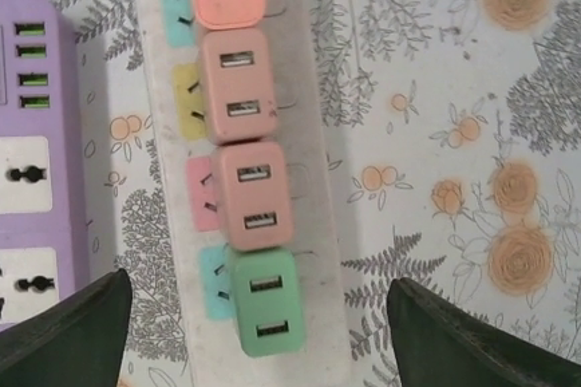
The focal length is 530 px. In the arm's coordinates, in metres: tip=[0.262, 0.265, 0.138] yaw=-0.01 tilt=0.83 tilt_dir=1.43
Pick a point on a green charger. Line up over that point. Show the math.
Green charger: at (264, 276)
Going straight down, the gripper lands at: (242, 264)
Offset right in the picture ≈ 0.008 m
Offset up in the picture ≈ -0.005 m
Picture right, in the arm's axes = (cos(yaw), sin(yaw)) = (cos(-0.01), sin(-0.01)) = (1.000, -0.010)
Picture up, in the arm's axes = (-sin(yaw), cos(yaw)) = (0.010, 1.000)
Move = offset right × picture right + offset up × picture up = 0.008 × (1.000, -0.010) + (-0.005) × (0.010, 1.000) = (0.008, -0.005) m
New position = tip + move = (0.262, 0.265) + (0.008, -0.005) = (0.270, 0.260) m
Distance to move = √(0.008² + (-0.005)²) = 0.009 m
Lined up before the move (within 0.02 m)? 0.009 < 0.02, so yes
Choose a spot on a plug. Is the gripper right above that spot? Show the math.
Plug: at (237, 75)
Going straight down, the gripper lands at: (242, 264)
Offset right in the picture ≈ -0.002 m
Offset up in the picture ≈ 0.071 m
Picture right, in the arm's axes = (cos(yaw), sin(yaw)) = (cos(-0.01), sin(-0.01)) = (1.000, -0.010)
Picture up, in the arm's axes = (-sin(yaw), cos(yaw)) = (0.010, 1.000)
Move = offset right × picture right + offset up × picture up = -0.002 × (1.000, -0.010) + 0.071 × (0.010, 1.000) = (-0.001, 0.071) m
New position = tip + move = (0.262, 0.265) + (-0.001, 0.071) = (0.261, 0.336) m
Distance to move = √((-0.001)² + 0.071²) = 0.071 m
Lined up (within 0.02 m)? 0.071 ≥ 0.02, so no
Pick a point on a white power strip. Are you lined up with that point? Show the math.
White power strip: at (228, 376)
Going straight down, the gripper lands at: (242, 264)
Offset right in the picture ≈ -0.002 m
Offset up in the picture ≈ -0.060 m
Picture right, in the arm's axes = (cos(yaw), sin(yaw)) = (cos(-0.01), sin(-0.01)) = (1.000, -0.010)
Picture up, in the arm's axes = (-sin(yaw), cos(yaw)) = (0.010, 1.000)
Move = offset right × picture right + offset up × picture up = -0.002 × (1.000, -0.010) + (-0.060) × (0.010, 1.000) = (-0.003, -0.060) m
New position = tip + move = (0.262, 0.265) + (-0.003, -0.060) = (0.259, 0.205) m
Distance to move = √((-0.003)² + (-0.060)²) = 0.060 m
Lined up (within 0.02 m)? 0.060 ≥ 0.02, so no
